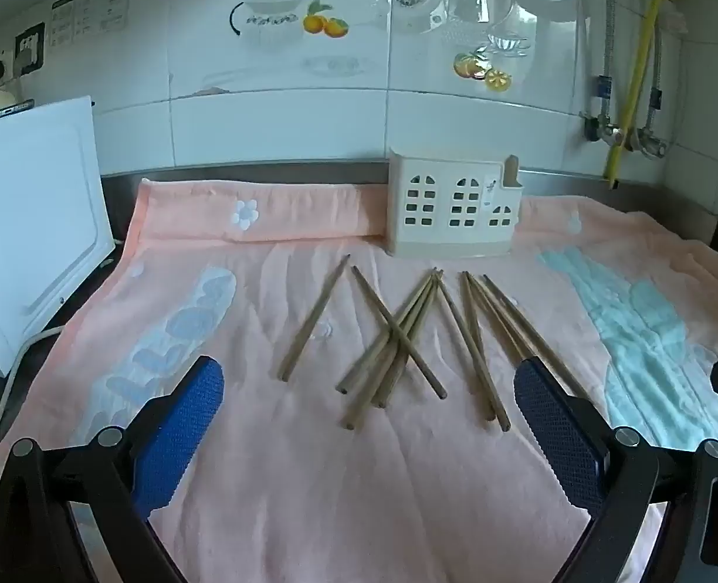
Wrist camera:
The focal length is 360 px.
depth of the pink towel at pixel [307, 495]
About 20.9 cm.
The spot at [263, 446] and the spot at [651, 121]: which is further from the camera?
The spot at [651, 121].
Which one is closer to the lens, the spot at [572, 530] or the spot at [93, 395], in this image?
The spot at [572, 530].
